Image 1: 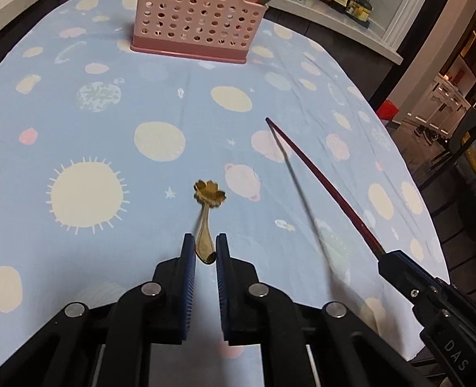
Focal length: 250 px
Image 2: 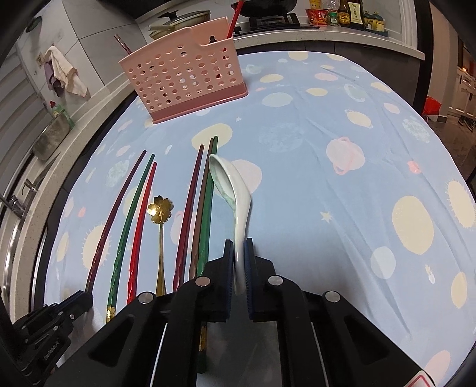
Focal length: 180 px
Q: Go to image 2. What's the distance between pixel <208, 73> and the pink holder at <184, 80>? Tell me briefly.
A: About 38 mm, straight-line.
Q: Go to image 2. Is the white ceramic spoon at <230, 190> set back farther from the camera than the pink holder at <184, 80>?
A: No.
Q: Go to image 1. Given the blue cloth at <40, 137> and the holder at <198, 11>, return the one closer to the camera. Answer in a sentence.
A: The blue cloth is closer to the camera.
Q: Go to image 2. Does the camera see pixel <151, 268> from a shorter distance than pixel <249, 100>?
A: Yes.
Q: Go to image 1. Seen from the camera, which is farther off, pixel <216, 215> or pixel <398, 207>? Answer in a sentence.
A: Pixel <398, 207> lies farther out.
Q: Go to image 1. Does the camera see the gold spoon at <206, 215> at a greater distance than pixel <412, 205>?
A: No.
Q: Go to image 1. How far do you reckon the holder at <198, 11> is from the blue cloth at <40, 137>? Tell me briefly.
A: roughly 252 mm
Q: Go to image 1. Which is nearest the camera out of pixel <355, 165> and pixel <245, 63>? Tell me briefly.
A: Pixel <355, 165>, I think.
